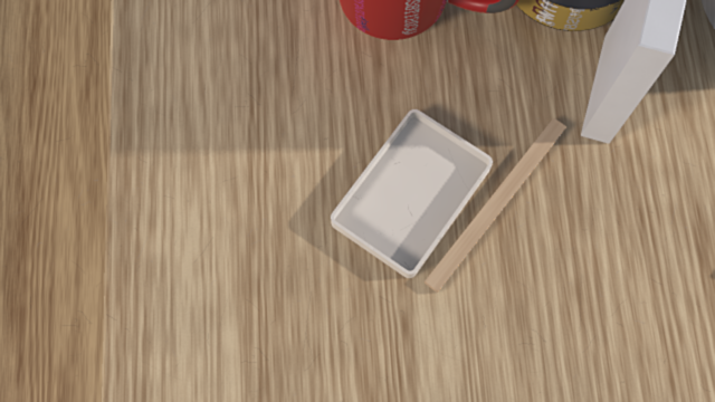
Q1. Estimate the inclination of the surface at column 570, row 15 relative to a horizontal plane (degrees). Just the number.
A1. 90

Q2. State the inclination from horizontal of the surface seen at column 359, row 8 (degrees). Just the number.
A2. 85

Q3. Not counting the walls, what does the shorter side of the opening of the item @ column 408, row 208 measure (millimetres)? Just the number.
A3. 55

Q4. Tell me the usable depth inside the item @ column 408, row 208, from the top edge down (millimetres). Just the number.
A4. 8

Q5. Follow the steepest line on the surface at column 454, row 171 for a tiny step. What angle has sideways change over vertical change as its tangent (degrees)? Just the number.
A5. 90

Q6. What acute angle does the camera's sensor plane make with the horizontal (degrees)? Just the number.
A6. 18

